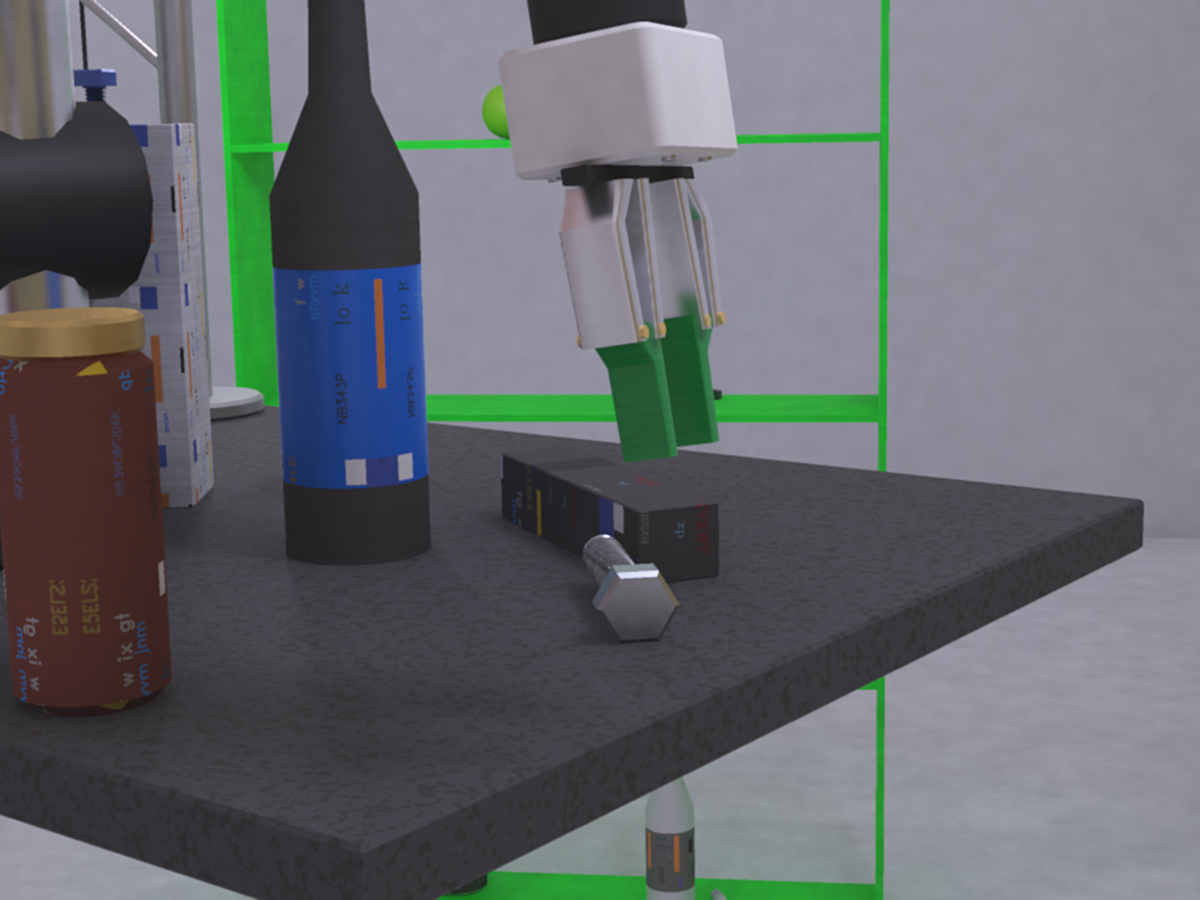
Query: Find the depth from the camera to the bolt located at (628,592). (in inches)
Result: It's 32.2 in away.
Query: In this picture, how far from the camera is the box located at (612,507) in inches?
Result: 37.1 in or so.
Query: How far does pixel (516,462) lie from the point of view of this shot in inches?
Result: The camera is 41.7 in from pixel (516,462).
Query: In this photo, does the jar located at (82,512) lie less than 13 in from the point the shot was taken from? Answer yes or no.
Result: No
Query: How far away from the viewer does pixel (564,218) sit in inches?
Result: Somewhere near 25.6 in.
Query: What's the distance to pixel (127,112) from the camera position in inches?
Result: Looks like 179.2 in.
